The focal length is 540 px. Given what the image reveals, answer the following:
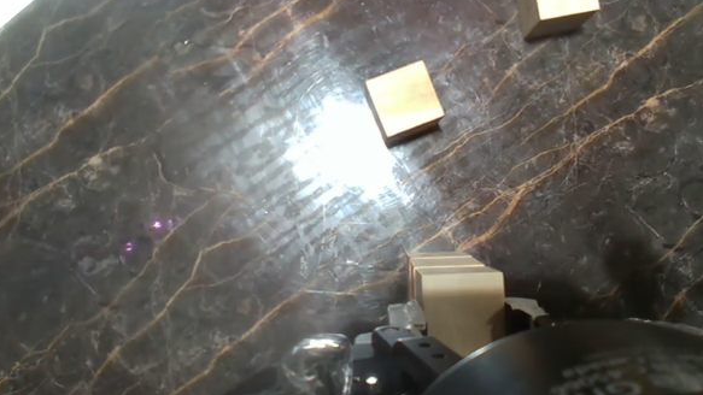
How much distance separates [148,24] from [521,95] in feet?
0.67

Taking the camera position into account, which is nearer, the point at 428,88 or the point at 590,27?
the point at 428,88

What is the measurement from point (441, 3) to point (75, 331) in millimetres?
261

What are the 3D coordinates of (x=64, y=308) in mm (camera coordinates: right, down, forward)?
(-151, 59, 294)

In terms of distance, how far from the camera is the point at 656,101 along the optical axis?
0.936 ft

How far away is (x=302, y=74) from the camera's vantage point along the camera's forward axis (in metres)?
0.29

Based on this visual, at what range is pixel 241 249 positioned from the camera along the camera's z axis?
29.1 centimetres

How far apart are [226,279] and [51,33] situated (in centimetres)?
16.4

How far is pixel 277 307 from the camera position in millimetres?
289

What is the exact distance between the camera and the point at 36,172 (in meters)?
0.30

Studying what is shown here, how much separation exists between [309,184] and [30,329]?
16.5 cm

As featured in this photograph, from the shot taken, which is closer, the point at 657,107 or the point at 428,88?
the point at 428,88

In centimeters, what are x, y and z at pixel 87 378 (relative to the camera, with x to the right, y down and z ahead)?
(-13.8, 9.5, 29.2)

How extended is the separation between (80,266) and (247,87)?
130 millimetres

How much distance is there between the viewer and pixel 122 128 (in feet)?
0.97

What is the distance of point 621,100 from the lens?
0.938ft

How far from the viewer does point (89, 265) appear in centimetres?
29.4

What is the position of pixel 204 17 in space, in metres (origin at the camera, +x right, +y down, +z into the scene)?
(-0.079, -0.097, 0.296)

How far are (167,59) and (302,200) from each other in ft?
0.34

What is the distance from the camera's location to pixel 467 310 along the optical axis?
7.13 inches
